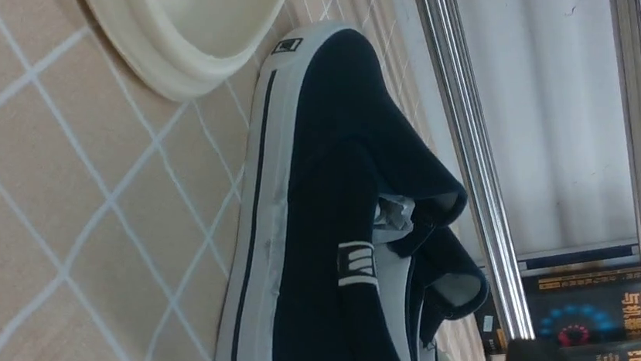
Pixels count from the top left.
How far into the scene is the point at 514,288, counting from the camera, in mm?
813
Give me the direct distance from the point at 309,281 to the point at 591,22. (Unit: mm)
568
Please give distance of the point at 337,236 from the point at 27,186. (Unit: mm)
131
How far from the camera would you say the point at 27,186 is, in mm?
204
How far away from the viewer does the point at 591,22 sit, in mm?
731
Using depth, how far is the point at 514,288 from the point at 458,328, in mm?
104
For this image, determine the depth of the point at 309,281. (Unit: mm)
285
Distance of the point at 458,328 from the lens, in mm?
755
